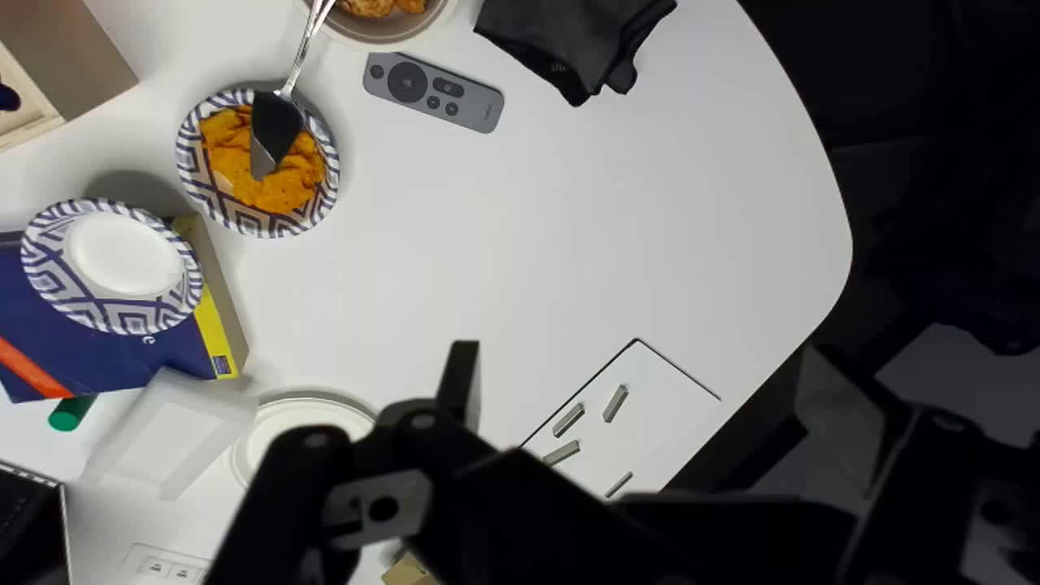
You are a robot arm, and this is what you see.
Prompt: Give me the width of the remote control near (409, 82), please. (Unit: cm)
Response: Maybe 4.6 cm.

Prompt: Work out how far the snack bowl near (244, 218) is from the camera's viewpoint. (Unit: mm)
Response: Maybe 614 mm.

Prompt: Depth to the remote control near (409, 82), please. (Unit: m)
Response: About 0.596 m.

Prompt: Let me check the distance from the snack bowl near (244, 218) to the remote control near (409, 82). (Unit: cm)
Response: Around 22.0 cm, point to point.

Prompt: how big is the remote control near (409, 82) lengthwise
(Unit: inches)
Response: I make the remote control near (409, 82) about 5.5 in.

